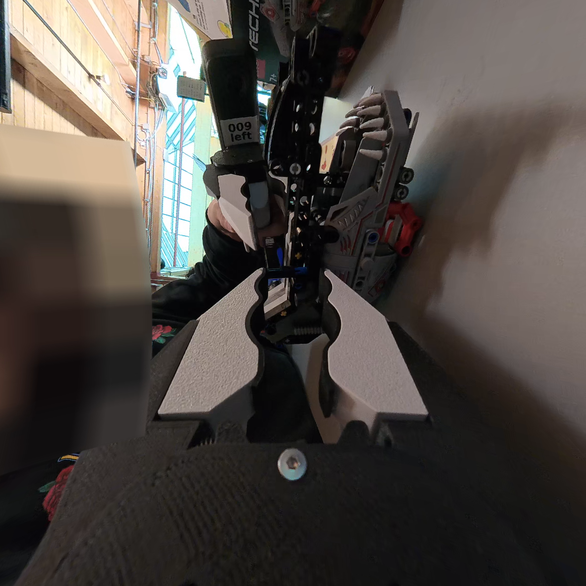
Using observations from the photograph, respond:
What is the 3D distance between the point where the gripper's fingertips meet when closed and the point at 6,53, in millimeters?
3673

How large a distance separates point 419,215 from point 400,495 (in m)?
0.14

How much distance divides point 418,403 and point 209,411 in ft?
0.18

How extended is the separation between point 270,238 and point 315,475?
0.14m

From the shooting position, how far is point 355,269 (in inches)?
5.85

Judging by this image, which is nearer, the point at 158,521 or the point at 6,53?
the point at 158,521

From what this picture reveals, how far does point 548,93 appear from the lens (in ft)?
0.28

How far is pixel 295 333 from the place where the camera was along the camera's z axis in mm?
174

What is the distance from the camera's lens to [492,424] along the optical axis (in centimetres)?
9.4

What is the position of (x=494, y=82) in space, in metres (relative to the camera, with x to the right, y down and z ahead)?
(0.087, -0.091, 0.106)

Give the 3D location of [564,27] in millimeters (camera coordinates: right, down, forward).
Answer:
(91, -89, 83)

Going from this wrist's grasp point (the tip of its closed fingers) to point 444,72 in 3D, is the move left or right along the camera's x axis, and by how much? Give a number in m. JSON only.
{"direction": "right", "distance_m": 0.085}

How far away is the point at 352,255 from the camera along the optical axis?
0.466 feet

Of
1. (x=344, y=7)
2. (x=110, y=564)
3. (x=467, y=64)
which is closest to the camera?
(x=110, y=564)

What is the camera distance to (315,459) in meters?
0.05

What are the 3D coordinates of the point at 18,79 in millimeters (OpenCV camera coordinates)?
(-2946, -2285, 2635)

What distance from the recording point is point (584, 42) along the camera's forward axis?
7.7 centimetres

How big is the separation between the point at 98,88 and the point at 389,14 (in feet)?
18.77

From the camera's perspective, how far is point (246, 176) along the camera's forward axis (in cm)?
23.1

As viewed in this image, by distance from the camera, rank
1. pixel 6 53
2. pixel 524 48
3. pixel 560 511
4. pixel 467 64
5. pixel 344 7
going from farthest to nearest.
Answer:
pixel 6 53, pixel 344 7, pixel 467 64, pixel 524 48, pixel 560 511

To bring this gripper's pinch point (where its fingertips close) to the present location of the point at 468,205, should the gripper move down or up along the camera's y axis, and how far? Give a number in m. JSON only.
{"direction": "up", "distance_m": 0.026}

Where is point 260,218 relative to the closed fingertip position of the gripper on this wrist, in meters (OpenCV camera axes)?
(-0.034, -0.063, 0.105)

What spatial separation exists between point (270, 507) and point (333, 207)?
12.0 centimetres

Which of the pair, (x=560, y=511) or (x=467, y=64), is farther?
(x=467, y=64)

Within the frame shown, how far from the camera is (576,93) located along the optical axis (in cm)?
7.7

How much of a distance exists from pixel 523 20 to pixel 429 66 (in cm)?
6.4

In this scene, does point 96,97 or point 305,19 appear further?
point 96,97
